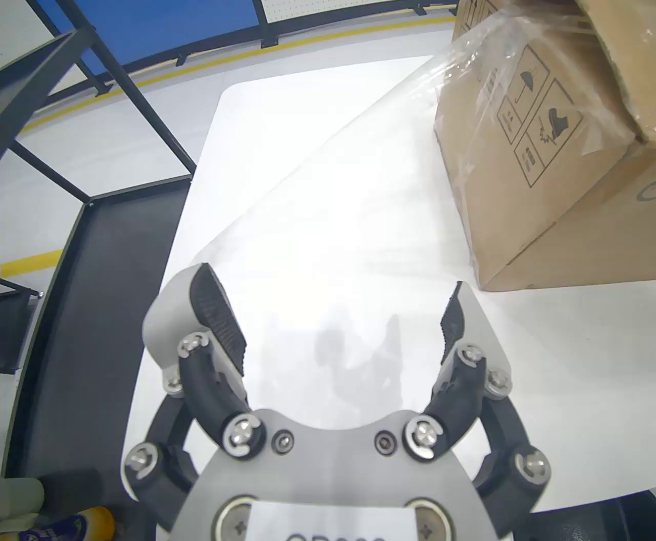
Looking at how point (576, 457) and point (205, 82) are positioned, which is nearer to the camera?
point (576, 457)

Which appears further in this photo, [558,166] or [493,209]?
[493,209]

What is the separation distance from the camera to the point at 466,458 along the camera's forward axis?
172 millimetres

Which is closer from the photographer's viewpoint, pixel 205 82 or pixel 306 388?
pixel 306 388

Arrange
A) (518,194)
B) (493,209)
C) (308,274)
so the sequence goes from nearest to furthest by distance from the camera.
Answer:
(518,194) < (493,209) < (308,274)

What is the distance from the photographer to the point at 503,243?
180 mm

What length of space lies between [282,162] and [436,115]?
210 millimetres

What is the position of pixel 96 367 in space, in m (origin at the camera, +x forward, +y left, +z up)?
(0.437, 0.452, -0.184)

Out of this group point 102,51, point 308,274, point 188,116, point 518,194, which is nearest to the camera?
point 518,194

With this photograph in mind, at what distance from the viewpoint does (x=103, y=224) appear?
2.029 feet

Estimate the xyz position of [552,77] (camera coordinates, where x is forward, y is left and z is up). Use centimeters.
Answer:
(11.5, -11.5, 10.2)

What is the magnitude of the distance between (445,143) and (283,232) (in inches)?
8.56

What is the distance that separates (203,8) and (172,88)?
593 mm

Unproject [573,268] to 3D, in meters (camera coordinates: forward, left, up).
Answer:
(0.180, -0.187, 0.001)

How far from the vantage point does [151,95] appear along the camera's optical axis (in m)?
1.750

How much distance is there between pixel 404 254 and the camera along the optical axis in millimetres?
251

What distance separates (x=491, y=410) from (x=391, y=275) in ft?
0.555

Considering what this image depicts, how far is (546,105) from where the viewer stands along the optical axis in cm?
12.2

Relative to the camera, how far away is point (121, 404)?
0.402m

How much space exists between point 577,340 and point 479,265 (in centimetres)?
10.2

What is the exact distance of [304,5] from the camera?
164.7cm

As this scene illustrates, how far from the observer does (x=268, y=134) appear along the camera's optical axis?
363 mm

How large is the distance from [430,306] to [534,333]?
8.8 centimetres
